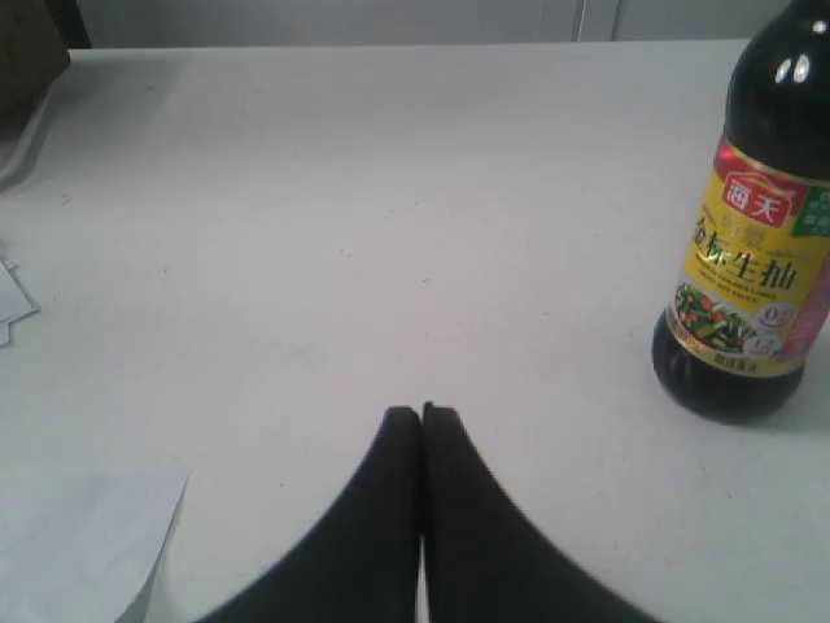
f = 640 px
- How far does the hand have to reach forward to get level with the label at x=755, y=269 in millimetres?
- Approx. 135 millimeters
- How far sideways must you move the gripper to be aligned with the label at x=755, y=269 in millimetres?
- Right 131 millimeters
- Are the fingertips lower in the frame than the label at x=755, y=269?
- Yes
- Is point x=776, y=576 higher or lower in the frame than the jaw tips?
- Lower
